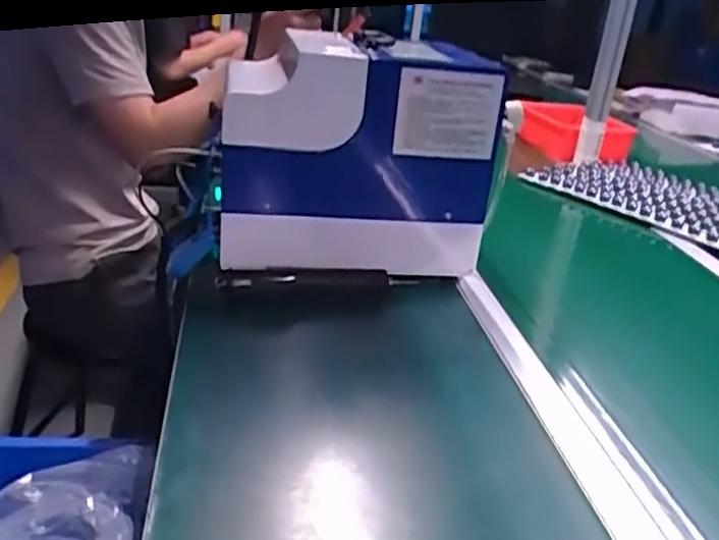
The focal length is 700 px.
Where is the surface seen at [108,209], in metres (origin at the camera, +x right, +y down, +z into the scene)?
(-0.418, -0.101, 1.169)

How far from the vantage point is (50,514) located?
54.0 cm

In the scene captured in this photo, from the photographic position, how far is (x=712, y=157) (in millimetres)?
1632

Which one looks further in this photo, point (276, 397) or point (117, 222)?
point (117, 222)

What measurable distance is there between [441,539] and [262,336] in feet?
1.052

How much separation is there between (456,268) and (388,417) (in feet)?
0.895

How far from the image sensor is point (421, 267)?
87.7 cm

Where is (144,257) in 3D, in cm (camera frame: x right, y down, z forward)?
(-34.2, -2.0, 111.4)

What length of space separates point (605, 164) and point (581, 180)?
0.135 m

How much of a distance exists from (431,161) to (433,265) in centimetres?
15.1

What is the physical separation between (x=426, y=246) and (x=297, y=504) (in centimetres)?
41.1

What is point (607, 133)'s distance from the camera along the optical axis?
139.1 centimetres

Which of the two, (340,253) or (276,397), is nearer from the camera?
(276,397)

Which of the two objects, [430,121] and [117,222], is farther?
[117,222]

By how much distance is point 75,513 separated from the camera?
1.762ft

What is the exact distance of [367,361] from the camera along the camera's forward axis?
76.6 cm

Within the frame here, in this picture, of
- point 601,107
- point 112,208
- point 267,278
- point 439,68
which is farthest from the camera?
point 601,107

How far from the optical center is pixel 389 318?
80.9cm

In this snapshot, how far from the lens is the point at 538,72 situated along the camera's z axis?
94.40 inches

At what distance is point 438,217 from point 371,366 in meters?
0.216

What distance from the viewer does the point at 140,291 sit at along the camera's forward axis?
1.146m

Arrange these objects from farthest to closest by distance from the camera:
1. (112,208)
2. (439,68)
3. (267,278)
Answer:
1. (112,208)
2. (267,278)
3. (439,68)

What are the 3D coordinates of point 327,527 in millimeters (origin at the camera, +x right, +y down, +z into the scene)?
(-24, 191, 520)
